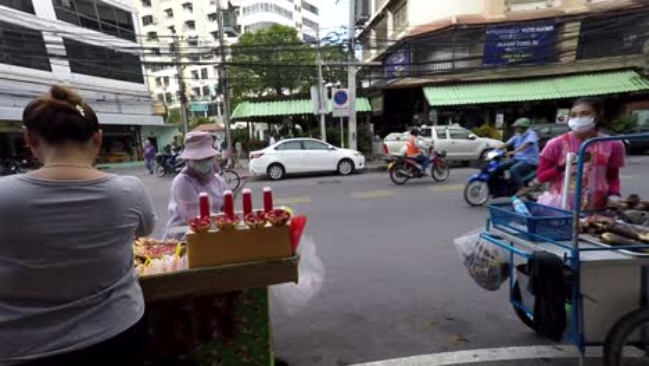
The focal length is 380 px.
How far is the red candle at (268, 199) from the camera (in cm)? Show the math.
Opposite edges: (267, 187), (268, 212)
Real size ≈ 12.1 cm
Apparent size = √((268 − 267)² + (212 − 187)²) = 25 px
Depth = focal length × real size / apparent size = 380 × 12.1 / 25 = 183.9 cm
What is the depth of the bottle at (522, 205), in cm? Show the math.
Opposite edges: (515, 195), (526, 215)
Real size ≈ 14.3 cm
Apparent size = √((526 − 515)² + (215 − 195)²) = 23 px
Depth = focal length × real size / apparent size = 380 × 14.3 / 23 = 236.3 cm
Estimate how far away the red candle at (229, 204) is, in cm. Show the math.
Opposite edges: (228, 190), (228, 217)
Real size ≈ 12.5 cm
Apparent size = 217 − 190 = 27 px
Depth = focal length × real size / apparent size = 380 × 12.5 / 27 = 175.9 cm
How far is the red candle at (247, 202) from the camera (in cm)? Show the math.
Opposite edges: (246, 188), (247, 215)
Real size ≈ 12.7 cm
Apparent size = √((247 − 246)² + (215 − 188)²) = 27 px
Depth = focal length × real size / apparent size = 380 × 12.7 / 27 = 178.7 cm
